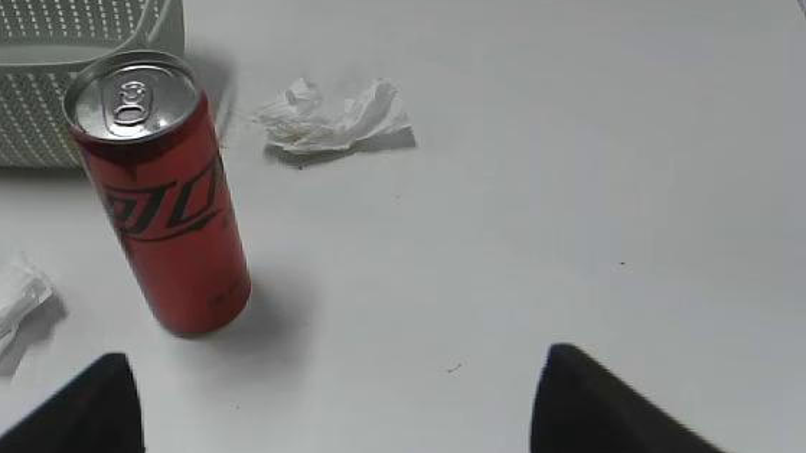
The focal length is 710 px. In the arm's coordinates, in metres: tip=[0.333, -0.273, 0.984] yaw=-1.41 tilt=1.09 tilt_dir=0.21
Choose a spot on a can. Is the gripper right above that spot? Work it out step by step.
Can: at (172, 214)
Going straight down, the gripper lands: below the picture
Error right in the picture ≈ -0.080 m
Error up in the picture ≈ 0.151 m
Picture right, in the arm's axes = (cos(yaw), sin(yaw)) = (cos(-1.41), sin(-1.41)) = (0.160, -0.987)
Picture up, in the arm's axes = (-sin(yaw), cos(yaw)) = (0.987, 0.160)
Move = error right × picture right + error up × picture up = -0.080 × (0.160, -0.987) + 0.151 × (0.987, 0.160) = (0.136, 0.103) m
Target = tip + move = (0.333, -0.273) + (0.136, 0.103) = (0.469, -0.170) m
Length of the move = √(0.136² + 0.103²) = 0.171 m
Lined up (within 0.02 m)? 0.171 ≥ 0.02, so no
